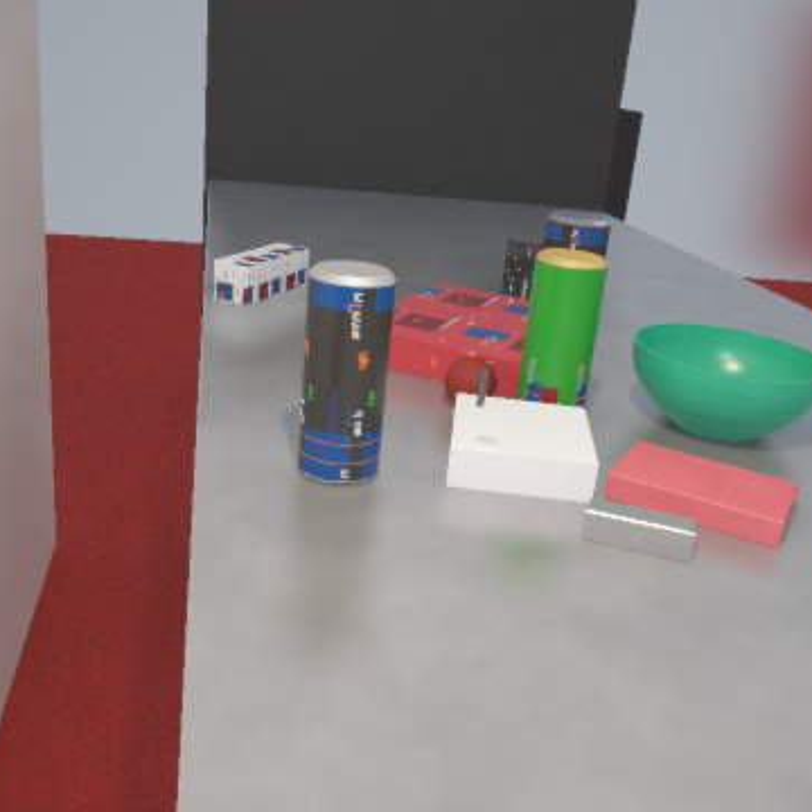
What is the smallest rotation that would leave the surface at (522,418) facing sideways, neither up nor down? 90 deg
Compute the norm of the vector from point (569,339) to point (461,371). 9.2 cm
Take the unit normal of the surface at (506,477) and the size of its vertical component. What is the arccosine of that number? 90 deg
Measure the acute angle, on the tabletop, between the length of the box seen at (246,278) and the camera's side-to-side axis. 68 deg
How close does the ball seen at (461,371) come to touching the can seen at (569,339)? 1.8 cm
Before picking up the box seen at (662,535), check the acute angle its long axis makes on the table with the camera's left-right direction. 18 deg
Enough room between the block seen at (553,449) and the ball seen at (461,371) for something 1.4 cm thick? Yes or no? yes
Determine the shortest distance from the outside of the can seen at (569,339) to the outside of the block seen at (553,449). 0.5 cm
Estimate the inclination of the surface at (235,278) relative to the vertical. 0 deg
